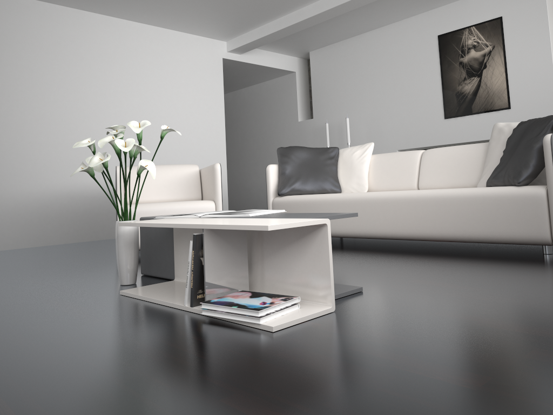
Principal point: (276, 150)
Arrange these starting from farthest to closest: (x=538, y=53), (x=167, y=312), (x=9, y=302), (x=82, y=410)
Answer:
1. (x=538, y=53)
2. (x=9, y=302)
3. (x=167, y=312)
4. (x=82, y=410)

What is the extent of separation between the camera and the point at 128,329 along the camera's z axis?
1.53 m

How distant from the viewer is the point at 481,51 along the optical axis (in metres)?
5.24

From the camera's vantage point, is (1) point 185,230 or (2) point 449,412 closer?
(2) point 449,412

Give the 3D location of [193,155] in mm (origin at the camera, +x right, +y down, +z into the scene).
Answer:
(-1048, 69, 5970)

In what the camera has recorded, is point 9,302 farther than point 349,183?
No

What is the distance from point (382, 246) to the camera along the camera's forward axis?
132 inches

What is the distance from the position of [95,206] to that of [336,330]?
4244mm

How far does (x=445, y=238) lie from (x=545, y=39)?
2956 mm

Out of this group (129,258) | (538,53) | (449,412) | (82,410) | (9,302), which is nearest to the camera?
(449,412)

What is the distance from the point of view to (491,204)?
9.04 ft

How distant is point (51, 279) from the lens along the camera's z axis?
2605mm

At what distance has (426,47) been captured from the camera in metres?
5.74

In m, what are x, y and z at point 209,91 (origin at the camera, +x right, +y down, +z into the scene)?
(-0.88, -0.77, 6.24)

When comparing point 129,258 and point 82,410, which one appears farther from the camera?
point 129,258

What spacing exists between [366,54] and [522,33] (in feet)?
6.53

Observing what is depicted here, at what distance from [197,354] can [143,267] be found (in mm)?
1431

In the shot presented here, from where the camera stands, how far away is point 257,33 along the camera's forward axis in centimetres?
602

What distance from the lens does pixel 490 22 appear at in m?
5.18

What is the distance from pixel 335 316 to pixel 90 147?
1.43 meters

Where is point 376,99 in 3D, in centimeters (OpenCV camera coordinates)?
(131, -67, 627)

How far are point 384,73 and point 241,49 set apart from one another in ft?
6.32

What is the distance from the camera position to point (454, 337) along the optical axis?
1.29 metres
